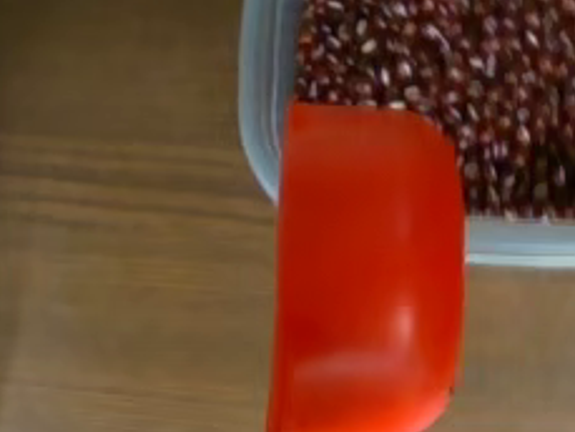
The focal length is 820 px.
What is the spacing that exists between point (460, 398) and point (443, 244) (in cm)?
21.2

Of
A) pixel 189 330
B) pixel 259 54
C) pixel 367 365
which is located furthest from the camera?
pixel 189 330

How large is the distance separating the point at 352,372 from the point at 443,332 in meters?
0.014

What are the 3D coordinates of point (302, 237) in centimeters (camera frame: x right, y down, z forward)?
(0.2, 0.3, 10.9)

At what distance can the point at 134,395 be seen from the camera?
0.333 meters

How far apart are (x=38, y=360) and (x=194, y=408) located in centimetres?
7.1

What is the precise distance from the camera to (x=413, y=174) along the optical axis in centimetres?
11.5

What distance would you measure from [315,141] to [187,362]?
0.744 feet

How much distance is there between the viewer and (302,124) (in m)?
0.123

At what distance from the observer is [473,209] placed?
27.0 cm

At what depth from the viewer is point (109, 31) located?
348mm

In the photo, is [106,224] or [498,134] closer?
[498,134]

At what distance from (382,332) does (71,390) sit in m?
0.261

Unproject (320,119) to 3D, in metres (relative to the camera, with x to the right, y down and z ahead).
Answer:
(0.005, -0.014, 0.125)

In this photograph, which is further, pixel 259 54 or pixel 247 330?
pixel 247 330

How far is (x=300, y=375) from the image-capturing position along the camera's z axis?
0.105 metres

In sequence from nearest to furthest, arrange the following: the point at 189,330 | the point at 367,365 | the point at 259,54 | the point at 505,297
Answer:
the point at 367,365, the point at 259,54, the point at 505,297, the point at 189,330

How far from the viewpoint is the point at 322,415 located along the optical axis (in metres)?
0.107

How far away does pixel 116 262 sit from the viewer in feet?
1.113

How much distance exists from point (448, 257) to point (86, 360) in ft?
0.839

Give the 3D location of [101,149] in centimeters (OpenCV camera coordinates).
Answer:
(-7.8, -2.7, 34.4)

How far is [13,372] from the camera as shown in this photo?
344 millimetres

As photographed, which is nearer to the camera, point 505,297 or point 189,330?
point 505,297
